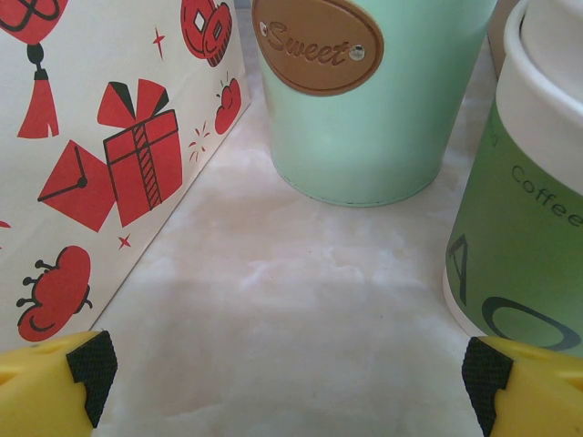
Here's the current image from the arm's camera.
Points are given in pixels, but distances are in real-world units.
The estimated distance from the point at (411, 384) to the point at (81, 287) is 6 inches.
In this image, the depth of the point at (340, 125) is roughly 6 inches.
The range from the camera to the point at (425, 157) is 7 inches.
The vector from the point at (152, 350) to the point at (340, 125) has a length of 5 inches.
